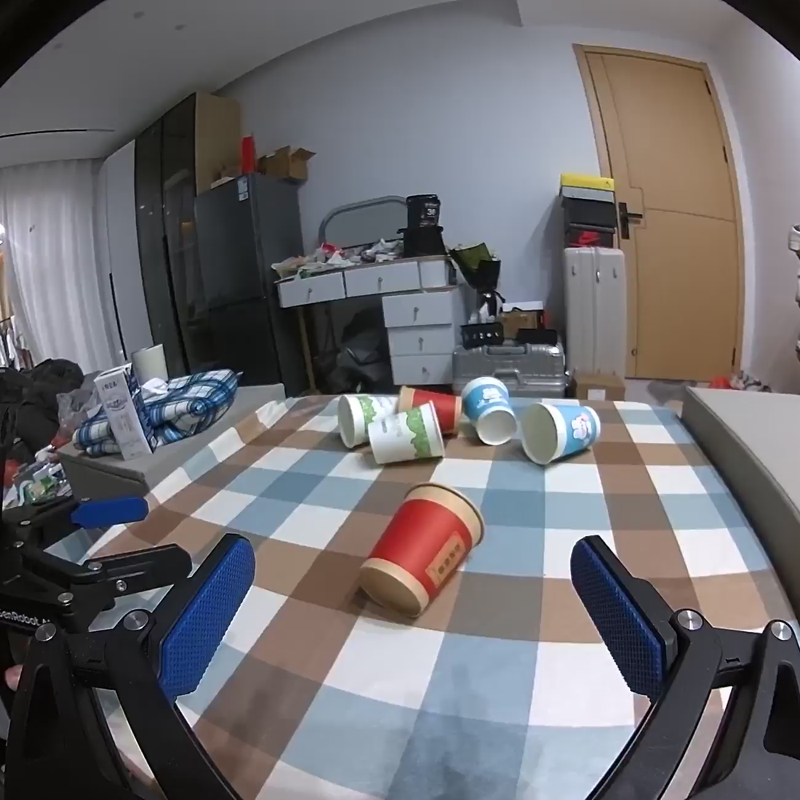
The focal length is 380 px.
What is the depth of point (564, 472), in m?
0.402
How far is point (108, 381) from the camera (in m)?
0.381
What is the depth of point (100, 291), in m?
2.207
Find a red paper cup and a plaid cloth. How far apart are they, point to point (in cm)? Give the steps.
Red paper cup: at (436, 526), depth ≈ 25.3 cm
Plaid cloth: at (200, 398), depth ≈ 49.4 cm
Offset in the image plane ≈ 34.7 cm
Depth offset = 49.4 - 25.3 = 24.1 cm
Distance = √(offset in the image plane² + depth offset²) = √(34.7² + 24.1²) = 42.2 cm
